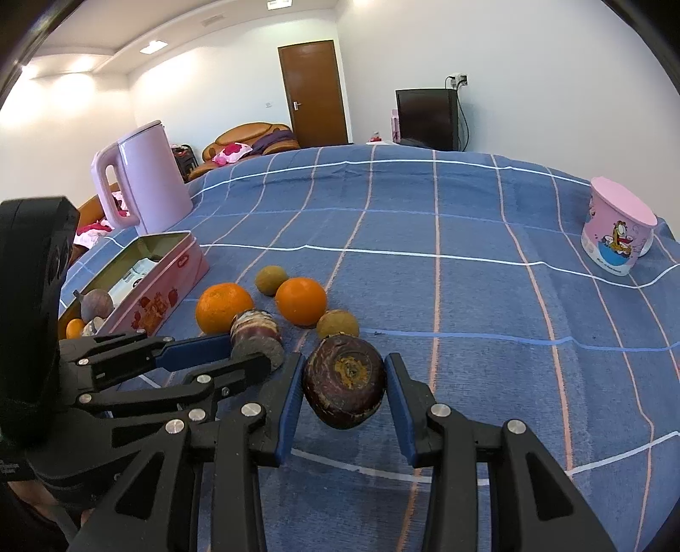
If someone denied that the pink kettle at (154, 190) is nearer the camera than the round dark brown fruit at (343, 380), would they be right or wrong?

right

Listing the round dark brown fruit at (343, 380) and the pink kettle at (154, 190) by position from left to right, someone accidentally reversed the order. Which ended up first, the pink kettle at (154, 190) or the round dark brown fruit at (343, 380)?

the round dark brown fruit

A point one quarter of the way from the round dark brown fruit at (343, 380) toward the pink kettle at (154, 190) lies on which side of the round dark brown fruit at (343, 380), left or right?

left

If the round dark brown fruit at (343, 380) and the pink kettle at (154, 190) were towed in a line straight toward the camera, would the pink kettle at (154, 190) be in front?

no

